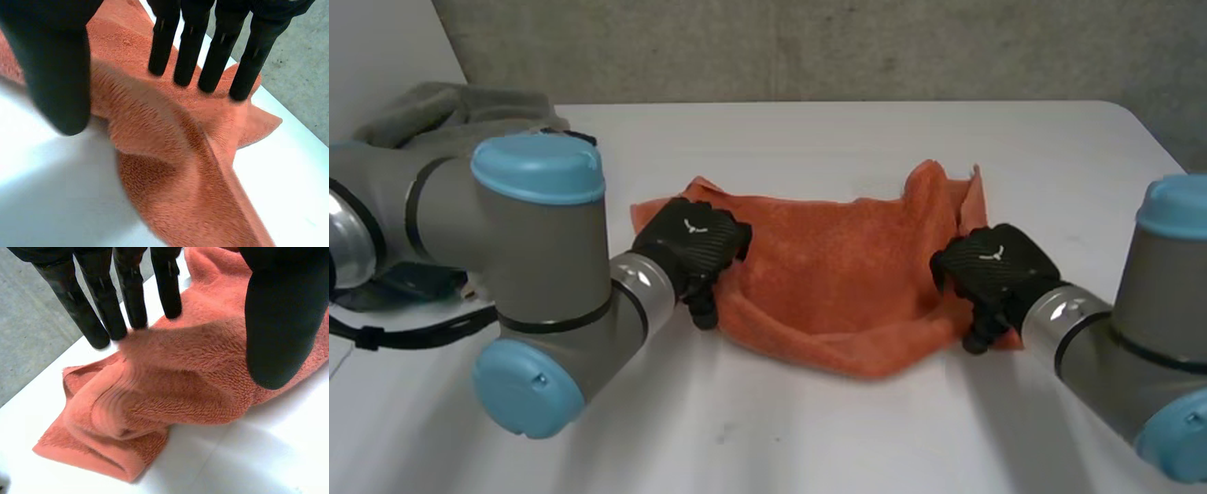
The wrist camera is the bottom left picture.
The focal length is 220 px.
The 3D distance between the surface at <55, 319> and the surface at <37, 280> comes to 10 centimetres.
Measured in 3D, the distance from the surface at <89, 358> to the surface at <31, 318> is 19 centimetres.
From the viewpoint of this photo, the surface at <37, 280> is 53 centimetres away.
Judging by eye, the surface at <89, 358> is 49 centimetres from the camera.
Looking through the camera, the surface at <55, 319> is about 57 centimetres away.
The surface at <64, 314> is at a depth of 58 centimetres.
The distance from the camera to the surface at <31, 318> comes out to 53 centimetres.
